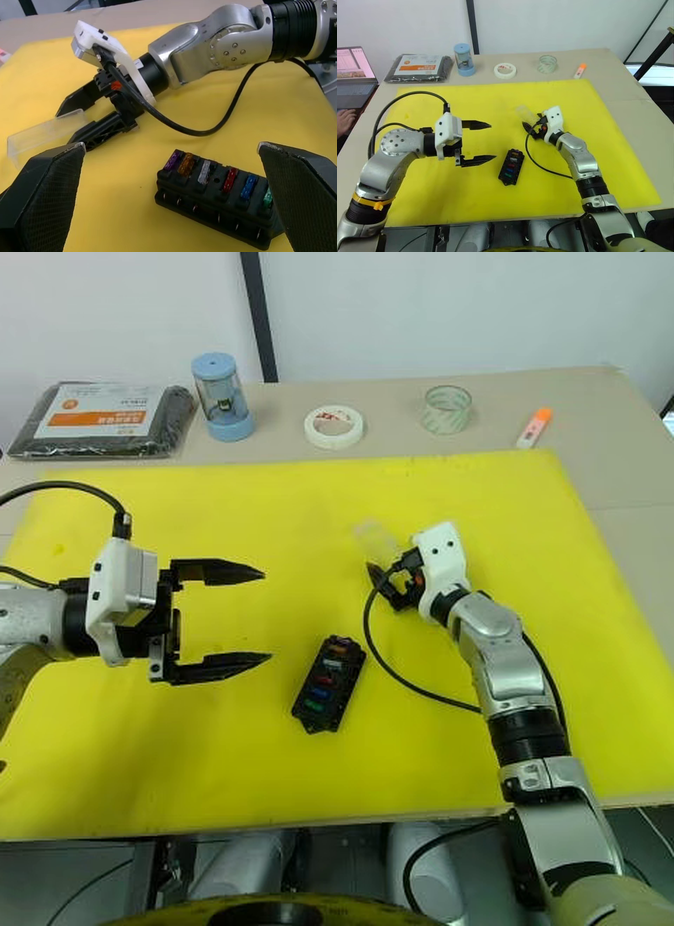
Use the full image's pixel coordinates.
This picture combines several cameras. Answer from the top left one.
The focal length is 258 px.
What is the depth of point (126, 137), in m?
0.284
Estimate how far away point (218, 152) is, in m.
0.246
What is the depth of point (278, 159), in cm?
8.8
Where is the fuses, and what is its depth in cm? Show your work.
Location: (216, 173)
Edge pixels: (209, 226), (234, 167)
Span in the image = sqrt((234 - 209)**2 + (226 - 167)**2) = 64 px
Actual span ~ 4.7 cm
Distance from the camera = focal length * actual span / span in the image = 258 * 4.7 / 64 = 18.9 cm
